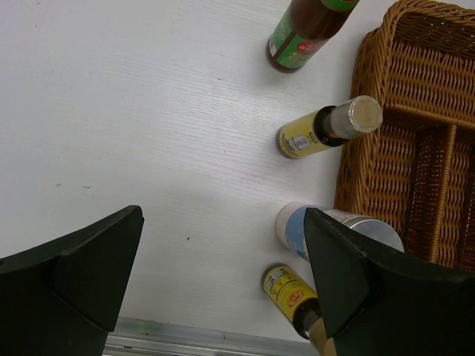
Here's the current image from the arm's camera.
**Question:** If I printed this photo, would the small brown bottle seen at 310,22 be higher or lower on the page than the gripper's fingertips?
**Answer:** higher

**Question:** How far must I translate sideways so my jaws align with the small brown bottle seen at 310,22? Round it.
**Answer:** 7 centimetres right

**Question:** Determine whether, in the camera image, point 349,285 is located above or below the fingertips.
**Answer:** below

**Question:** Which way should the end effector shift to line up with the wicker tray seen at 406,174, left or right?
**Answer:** right

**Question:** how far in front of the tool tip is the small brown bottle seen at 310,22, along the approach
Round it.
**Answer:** 19 centimetres

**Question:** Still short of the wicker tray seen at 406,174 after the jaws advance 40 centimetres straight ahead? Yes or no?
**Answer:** no

